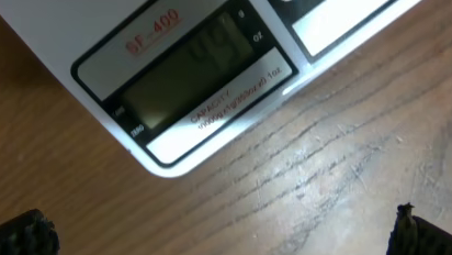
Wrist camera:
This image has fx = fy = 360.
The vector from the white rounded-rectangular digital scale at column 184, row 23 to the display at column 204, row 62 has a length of 0.016 m.
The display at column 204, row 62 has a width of 0.022 m.
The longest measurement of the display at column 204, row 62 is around 0.051 m.
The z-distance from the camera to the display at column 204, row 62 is 0.136 m.
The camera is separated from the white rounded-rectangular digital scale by 0.130 m.
